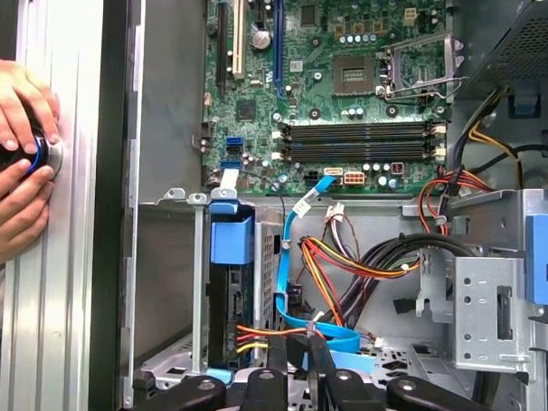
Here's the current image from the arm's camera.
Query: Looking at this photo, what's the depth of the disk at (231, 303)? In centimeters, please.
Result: 22.8 cm.
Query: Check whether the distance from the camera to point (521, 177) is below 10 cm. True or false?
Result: False
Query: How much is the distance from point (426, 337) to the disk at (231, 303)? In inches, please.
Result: Best guess: 8.6 in.
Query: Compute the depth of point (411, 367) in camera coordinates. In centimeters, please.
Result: Depth: 29.7 cm.
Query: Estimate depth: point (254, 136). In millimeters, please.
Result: Maybe 373 mm.
